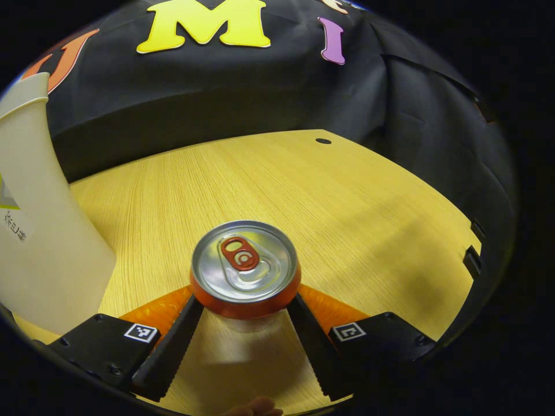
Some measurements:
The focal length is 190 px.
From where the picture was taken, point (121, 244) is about 0.188 m away.
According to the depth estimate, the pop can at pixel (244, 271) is 0.090 m from the camera.
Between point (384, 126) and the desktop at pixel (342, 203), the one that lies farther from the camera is point (384, 126).
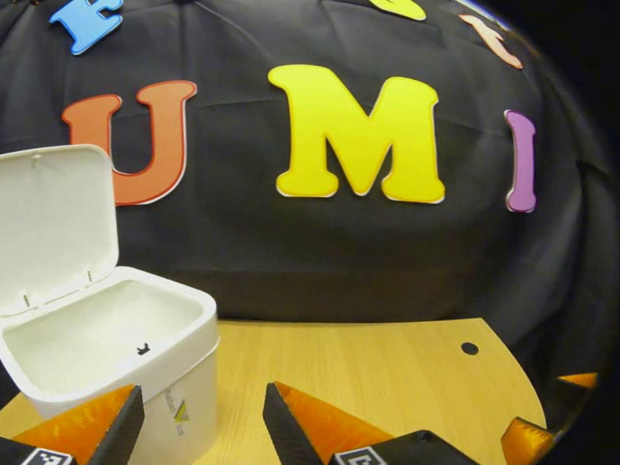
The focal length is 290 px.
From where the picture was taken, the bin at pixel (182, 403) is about 0.204 m away.
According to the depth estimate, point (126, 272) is 0.293 m from the camera.
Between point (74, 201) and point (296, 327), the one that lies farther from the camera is point (296, 327).
